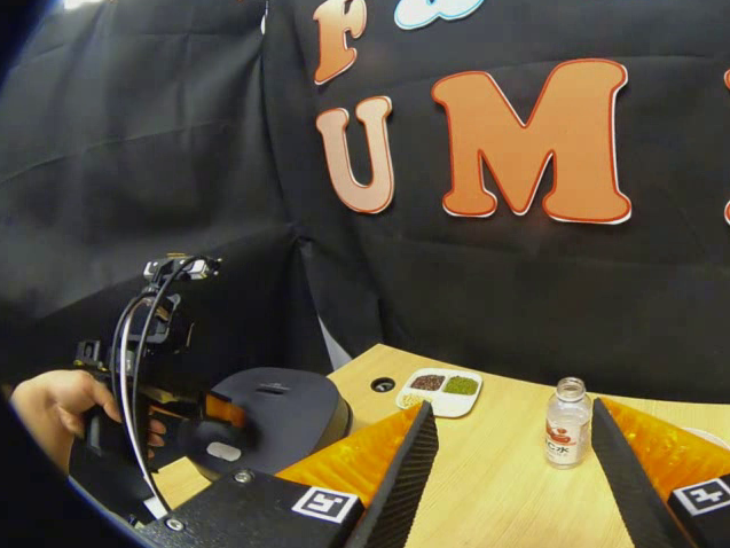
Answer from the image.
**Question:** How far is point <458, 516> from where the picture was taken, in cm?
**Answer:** Approx. 41.4 centimeters.

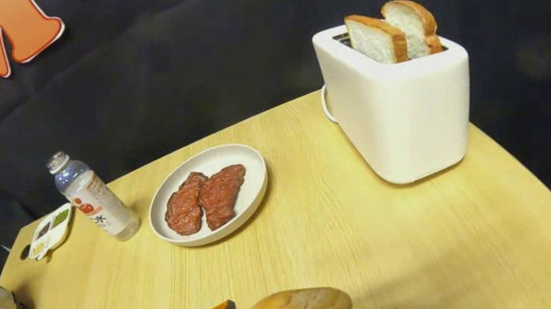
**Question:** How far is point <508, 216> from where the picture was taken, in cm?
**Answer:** Approx. 23.5 centimeters.

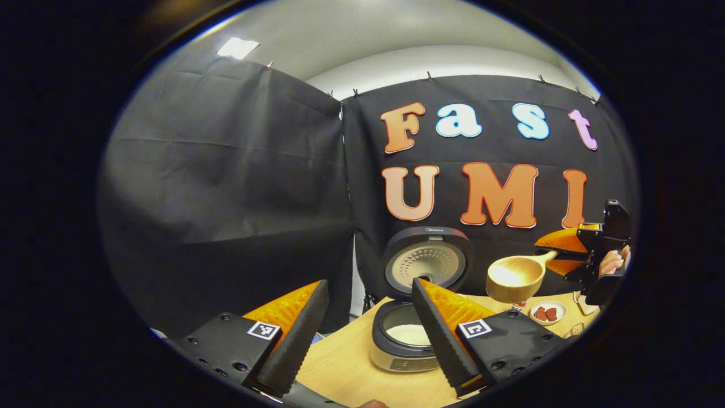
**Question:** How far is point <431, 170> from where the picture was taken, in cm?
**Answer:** Approx. 86.0 centimeters.

